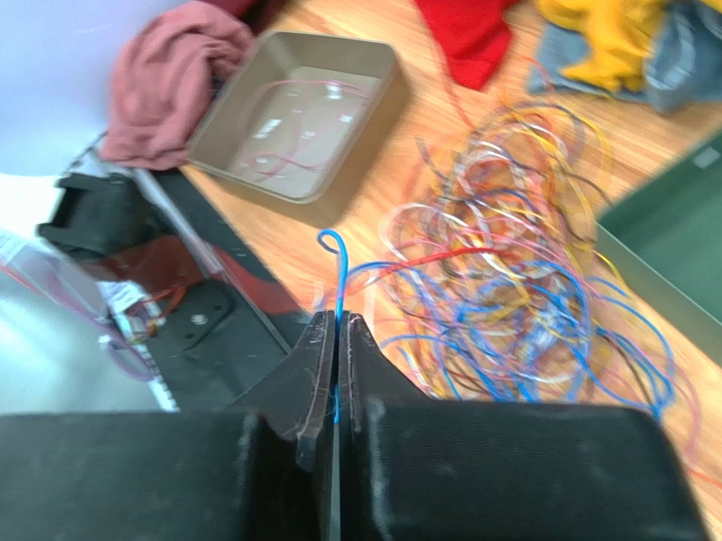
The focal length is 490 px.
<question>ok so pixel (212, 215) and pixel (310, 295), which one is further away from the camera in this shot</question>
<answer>pixel (212, 215)</answer>
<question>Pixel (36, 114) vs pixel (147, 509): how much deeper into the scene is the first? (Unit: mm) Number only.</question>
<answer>595</answer>
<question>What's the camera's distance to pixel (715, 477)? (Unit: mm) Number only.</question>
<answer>304</answer>
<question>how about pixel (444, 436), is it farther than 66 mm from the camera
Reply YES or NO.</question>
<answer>NO</answer>
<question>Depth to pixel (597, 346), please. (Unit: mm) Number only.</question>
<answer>354</answer>
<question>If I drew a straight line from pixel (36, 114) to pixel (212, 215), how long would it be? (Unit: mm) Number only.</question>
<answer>307</answer>
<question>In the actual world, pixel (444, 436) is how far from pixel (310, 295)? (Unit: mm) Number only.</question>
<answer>429</answer>
